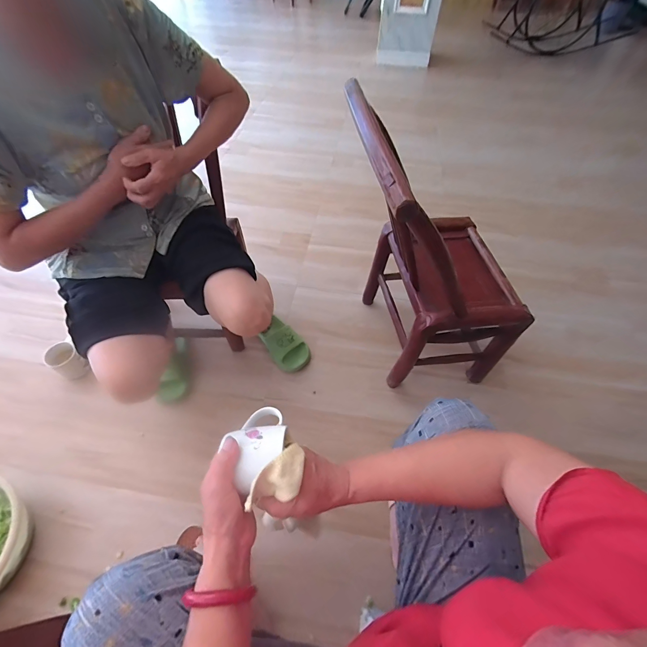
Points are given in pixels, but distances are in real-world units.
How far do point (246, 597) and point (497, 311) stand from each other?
66.3cm

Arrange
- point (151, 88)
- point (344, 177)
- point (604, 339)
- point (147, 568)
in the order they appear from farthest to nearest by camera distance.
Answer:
point (344, 177)
point (604, 339)
point (151, 88)
point (147, 568)

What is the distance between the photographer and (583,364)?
918 mm

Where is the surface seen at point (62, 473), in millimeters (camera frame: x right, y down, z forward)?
(-657, 378, 784)

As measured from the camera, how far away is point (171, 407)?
0.88 m

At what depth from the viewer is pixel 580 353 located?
111.6cm

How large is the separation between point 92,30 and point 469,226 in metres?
0.89

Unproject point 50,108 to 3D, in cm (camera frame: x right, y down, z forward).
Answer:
(-43.3, -34.2, 49.3)

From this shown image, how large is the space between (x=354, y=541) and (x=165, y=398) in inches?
24.41

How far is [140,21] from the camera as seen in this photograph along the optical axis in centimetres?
51.5

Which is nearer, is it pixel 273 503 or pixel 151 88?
pixel 273 503

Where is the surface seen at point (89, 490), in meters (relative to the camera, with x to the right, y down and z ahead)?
(-0.575, 0.412, 0.765)

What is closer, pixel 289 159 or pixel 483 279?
pixel 483 279

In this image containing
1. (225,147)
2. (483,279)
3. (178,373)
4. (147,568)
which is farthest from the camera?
(225,147)

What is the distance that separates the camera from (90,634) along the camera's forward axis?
29.4cm

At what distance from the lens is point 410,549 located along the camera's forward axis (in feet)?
1.44

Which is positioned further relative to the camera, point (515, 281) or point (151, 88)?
point (515, 281)

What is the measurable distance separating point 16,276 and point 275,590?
1.38m

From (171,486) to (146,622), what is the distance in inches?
19.61

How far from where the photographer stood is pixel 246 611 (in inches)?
12.56

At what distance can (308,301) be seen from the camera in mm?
1109

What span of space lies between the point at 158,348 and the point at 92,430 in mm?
430

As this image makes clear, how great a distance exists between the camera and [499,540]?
1.293ft
